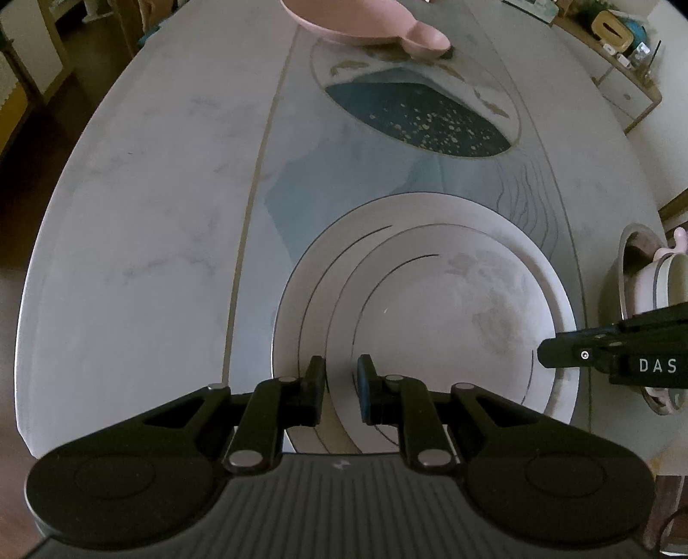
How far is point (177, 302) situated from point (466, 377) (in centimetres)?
18.2

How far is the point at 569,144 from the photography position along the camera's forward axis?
1.009 ft

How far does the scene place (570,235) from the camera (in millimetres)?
255

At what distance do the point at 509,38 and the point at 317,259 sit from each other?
595mm

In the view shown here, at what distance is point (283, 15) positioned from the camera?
0.983 ft

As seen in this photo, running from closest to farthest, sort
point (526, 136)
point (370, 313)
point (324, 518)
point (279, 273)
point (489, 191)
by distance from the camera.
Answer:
point (324, 518) → point (370, 313) → point (279, 273) → point (489, 191) → point (526, 136)

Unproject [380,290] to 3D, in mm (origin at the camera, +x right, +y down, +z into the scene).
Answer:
(22, 2, 169)

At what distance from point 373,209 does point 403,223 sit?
0.062 ft

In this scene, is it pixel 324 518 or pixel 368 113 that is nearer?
pixel 324 518

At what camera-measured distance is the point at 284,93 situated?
24.9cm

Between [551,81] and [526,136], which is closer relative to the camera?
[526,136]

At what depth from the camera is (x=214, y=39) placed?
268 mm

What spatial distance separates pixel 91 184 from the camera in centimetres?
19.6

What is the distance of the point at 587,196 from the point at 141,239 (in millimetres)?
442

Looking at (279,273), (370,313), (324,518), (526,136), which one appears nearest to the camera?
(324,518)

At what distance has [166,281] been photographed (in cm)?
18.7

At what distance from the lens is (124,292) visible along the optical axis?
179mm

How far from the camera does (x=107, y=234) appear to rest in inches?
7.40

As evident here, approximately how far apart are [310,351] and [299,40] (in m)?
0.336

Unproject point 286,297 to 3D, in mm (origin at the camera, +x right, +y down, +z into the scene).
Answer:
(-26, 5, 156)

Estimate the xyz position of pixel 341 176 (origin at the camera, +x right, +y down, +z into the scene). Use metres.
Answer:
(0.001, -0.082, 0.229)

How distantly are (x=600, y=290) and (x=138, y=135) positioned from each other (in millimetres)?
456
